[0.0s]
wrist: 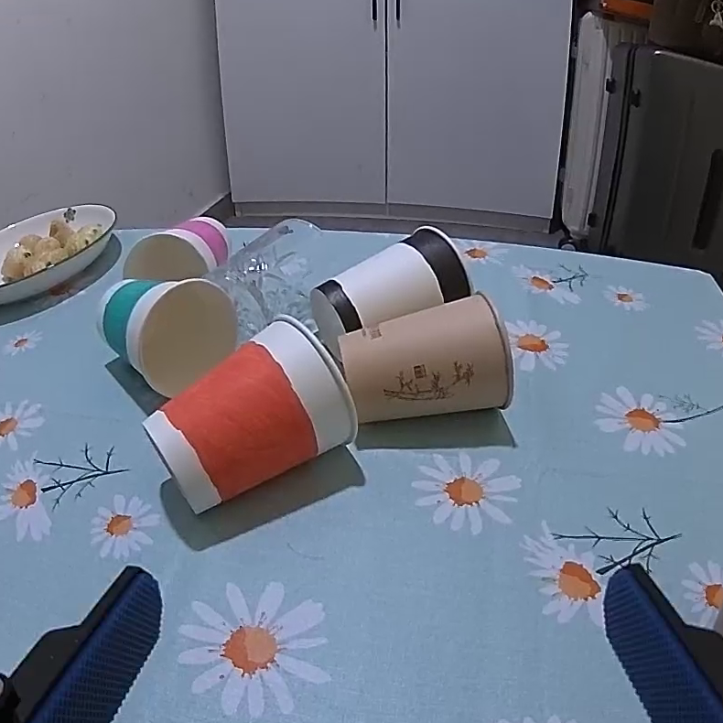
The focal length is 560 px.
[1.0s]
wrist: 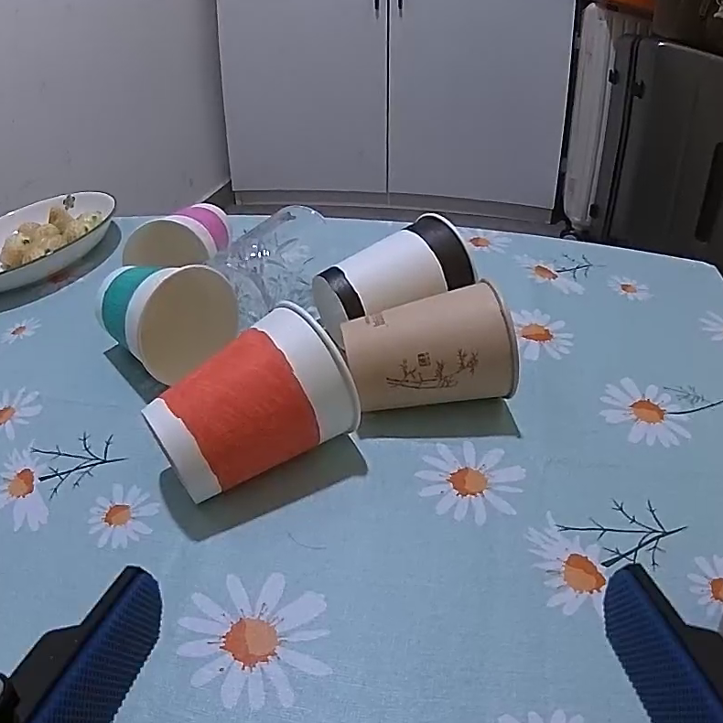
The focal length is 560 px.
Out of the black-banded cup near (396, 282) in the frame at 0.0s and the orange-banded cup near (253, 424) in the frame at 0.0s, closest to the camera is the orange-banded cup.
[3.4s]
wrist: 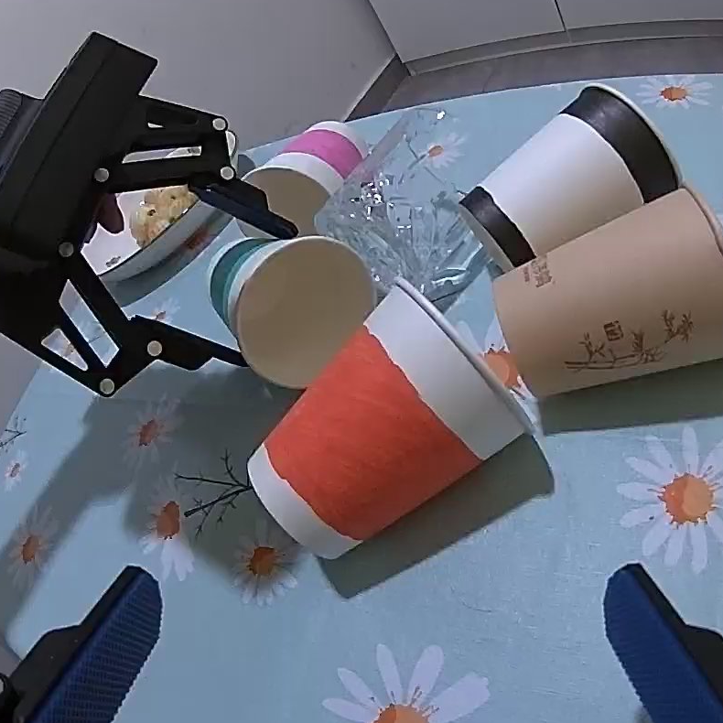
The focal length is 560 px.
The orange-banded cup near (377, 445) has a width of 6.1 cm.
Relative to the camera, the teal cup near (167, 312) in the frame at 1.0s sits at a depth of 30.9 cm.
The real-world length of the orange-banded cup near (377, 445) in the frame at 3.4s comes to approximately 9.0 cm.
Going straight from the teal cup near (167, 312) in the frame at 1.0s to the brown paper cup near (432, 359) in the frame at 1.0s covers 15.6 cm.
